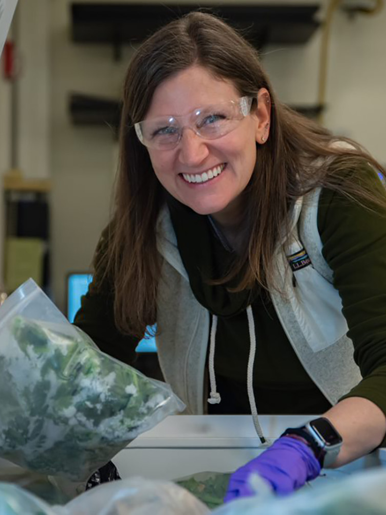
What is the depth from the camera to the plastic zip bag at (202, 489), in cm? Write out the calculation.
Edge pixels: (175, 481), (228, 481)
Physical size across the view: about 6.6 cm
Size in the image = 228 - 175 = 53 px
Focal length: about 710 px
Depth = focal length * physical size / size in the image = 710 * 6.6 / 53 = 88.4 cm
